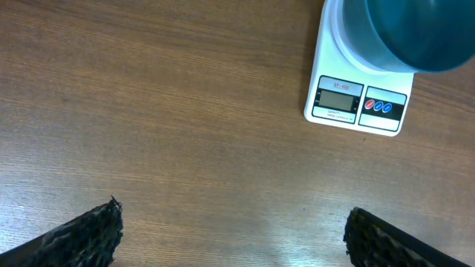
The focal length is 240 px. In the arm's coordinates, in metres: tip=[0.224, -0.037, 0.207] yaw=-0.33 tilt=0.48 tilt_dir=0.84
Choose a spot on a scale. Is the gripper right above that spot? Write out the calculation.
Scale: pixel (358, 93)
Going straight down, the gripper lands at: (202, 156)
Offset right in the image ≈ 0.212 m
Offset up in the image ≈ 0.088 m
Image right, in the arm's axes = (cos(yaw), sin(yaw)) = (cos(-0.33), sin(-0.33)) = (0.946, -0.324)
Image up, in the arm's axes = (-sin(yaw), cos(yaw)) = (0.324, 0.946)
Move = offset right × image right + offset up × image up = 0.212 × (0.946, -0.324) + 0.088 × (0.324, 0.946) = (0.229, 0.015) m
New position = tip + move = (0.224, -0.037) + (0.229, 0.015) = (0.453, -0.022) m
Distance to move = √(0.229² + 0.015²) = 0.229 m
Lined up (within 0.02 m)? 0.229 ≥ 0.02, so no
